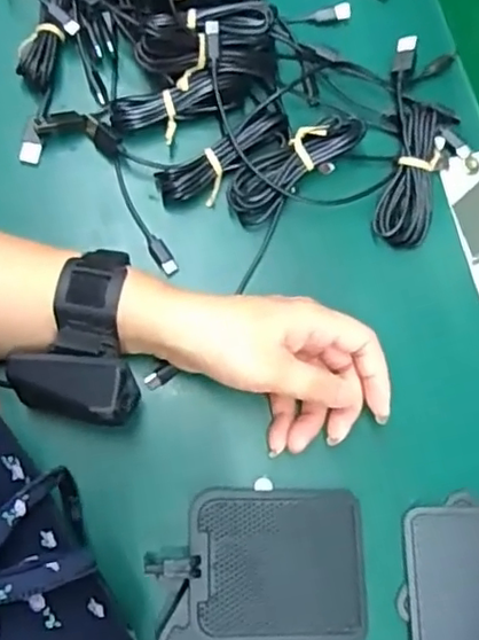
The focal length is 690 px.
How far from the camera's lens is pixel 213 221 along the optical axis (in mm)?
451

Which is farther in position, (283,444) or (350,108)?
(350,108)

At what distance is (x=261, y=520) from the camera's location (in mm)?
404

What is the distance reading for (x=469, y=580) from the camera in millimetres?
411

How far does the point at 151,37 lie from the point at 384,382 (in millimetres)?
250

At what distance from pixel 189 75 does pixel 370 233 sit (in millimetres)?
153

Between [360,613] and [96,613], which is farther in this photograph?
[360,613]

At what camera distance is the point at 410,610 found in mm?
408

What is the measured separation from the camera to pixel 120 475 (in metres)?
0.424

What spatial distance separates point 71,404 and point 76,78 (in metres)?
0.229

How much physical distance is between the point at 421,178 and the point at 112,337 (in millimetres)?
220

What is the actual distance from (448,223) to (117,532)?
0.281m

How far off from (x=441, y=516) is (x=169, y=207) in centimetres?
25.1

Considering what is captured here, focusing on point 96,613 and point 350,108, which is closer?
point 96,613

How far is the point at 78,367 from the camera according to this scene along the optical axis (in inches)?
14.24

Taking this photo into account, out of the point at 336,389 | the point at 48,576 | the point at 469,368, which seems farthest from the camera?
the point at 469,368

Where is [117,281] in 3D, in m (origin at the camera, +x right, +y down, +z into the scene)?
(-0.065, -0.021, 0.365)

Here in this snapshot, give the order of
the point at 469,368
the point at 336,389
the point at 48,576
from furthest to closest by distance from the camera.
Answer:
the point at 469,368 > the point at 336,389 > the point at 48,576

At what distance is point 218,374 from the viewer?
1.210 ft

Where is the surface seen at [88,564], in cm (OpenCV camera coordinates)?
(-6.2, 10.0, 28.5)

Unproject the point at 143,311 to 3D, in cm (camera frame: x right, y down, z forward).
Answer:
(-5.1, -0.5, 36.3)

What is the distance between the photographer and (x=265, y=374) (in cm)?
36.4

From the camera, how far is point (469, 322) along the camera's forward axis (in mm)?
444
